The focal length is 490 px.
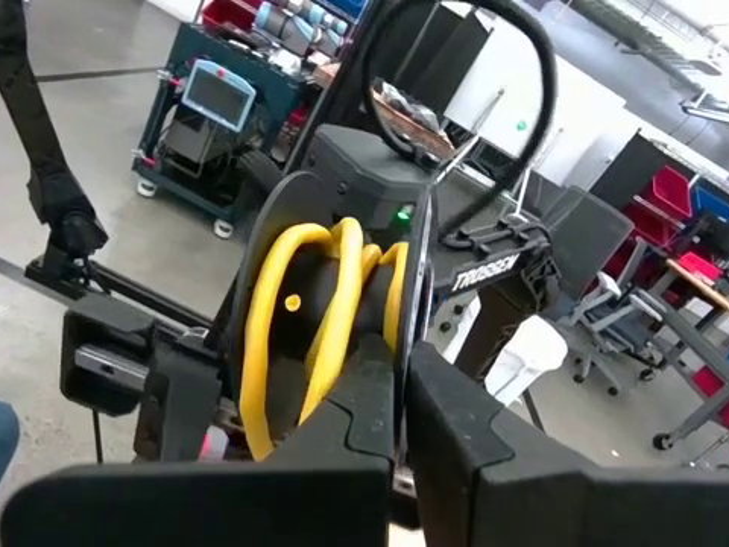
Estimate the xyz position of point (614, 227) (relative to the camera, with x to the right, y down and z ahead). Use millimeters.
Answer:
(1469, -273, 2924)

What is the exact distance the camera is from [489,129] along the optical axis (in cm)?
483.3

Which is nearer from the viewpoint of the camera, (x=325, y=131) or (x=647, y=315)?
(x=325, y=131)

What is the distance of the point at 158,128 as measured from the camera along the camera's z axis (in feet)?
8.030

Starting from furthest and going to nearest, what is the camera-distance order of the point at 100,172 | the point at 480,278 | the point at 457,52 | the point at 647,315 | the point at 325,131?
the point at 457,52 > the point at 647,315 > the point at 100,172 > the point at 480,278 > the point at 325,131

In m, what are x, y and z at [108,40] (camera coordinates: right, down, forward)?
(-2.307, -2.099, 4.341)

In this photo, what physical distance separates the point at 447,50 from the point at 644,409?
3.154 metres

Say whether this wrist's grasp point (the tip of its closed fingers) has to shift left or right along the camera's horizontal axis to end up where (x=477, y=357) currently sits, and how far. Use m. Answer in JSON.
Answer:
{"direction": "right", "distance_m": 0.137}

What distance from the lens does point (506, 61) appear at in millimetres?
4553

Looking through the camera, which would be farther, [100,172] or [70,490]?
[100,172]

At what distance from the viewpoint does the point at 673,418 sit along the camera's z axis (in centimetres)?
387.9

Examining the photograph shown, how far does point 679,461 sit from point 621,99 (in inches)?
131.39

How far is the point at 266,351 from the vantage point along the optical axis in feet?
0.368

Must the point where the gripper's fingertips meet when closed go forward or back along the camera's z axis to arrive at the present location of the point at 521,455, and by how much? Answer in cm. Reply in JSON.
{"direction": "back", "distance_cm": 4.9}

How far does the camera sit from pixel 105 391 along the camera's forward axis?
0.735 feet

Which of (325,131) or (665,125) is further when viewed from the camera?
(665,125)

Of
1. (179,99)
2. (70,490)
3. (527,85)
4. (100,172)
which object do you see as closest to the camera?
(70,490)

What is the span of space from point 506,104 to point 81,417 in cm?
447.2

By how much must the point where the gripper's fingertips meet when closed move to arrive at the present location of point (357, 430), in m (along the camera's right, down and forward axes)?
(-0.009, 0.002, -0.044)

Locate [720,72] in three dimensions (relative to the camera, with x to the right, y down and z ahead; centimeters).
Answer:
(349.7, -198.0, 489.5)

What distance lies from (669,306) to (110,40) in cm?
520.8

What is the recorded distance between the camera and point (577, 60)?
16.448 feet

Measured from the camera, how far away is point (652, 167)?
14.551 ft

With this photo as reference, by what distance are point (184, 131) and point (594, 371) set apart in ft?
11.145

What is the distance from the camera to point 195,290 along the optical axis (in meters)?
2.102

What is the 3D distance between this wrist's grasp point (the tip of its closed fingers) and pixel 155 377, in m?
0.123

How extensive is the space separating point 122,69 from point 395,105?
2717 millimetres
